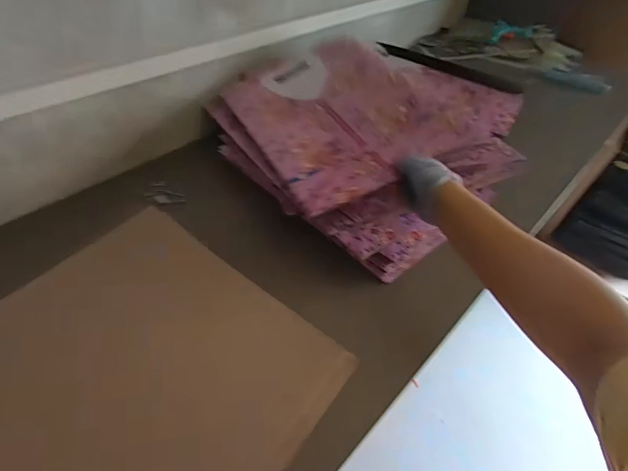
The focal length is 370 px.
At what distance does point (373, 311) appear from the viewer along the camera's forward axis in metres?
0.60

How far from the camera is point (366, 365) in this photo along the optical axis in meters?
0.60

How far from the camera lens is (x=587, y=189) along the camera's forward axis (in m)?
1.43

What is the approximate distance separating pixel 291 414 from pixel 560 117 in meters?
0.91

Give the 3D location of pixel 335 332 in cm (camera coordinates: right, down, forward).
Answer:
(3.5, 16.6, 63.4)

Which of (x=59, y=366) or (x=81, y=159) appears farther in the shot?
(x=81, y=159)

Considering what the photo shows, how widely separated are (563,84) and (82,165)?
3.950 ft

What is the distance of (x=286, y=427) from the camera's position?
38.7 cm

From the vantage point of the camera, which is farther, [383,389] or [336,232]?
[383,389]

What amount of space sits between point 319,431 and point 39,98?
610 mm

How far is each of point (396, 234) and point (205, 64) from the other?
0.47m

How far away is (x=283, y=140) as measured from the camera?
583mm

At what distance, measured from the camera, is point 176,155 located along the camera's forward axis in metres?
0.67

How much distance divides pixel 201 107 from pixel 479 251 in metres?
0.55

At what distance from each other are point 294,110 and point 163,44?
24.9cm

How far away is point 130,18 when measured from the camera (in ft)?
1.83

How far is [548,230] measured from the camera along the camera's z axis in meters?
1.54

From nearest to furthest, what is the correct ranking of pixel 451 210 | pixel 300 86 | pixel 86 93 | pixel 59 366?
1. pixel 451 210
2. pixel 59 366
3. pixel 86 93
4. pixel 300 86

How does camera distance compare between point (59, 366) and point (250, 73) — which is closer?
point (59, 366)

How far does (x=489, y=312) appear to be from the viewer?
458mm

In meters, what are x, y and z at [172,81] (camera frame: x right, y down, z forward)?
(-0.257, -0.277, 0.642)

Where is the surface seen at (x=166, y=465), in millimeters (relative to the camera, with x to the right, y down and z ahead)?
(-231, 357, 553)

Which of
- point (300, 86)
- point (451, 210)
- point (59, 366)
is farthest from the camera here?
point (300, 86)
